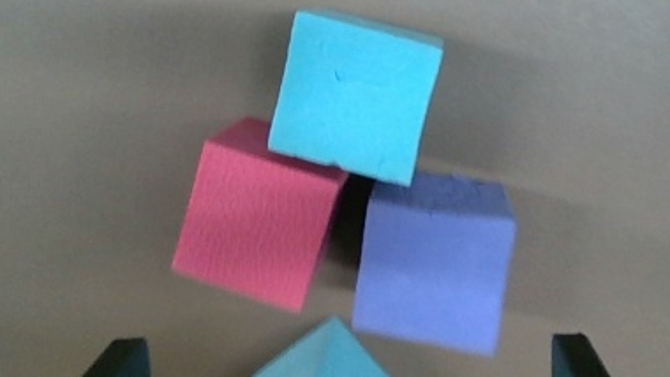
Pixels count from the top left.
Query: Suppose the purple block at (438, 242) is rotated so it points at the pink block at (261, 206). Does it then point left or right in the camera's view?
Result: left
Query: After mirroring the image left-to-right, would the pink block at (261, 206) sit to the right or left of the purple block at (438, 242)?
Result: right
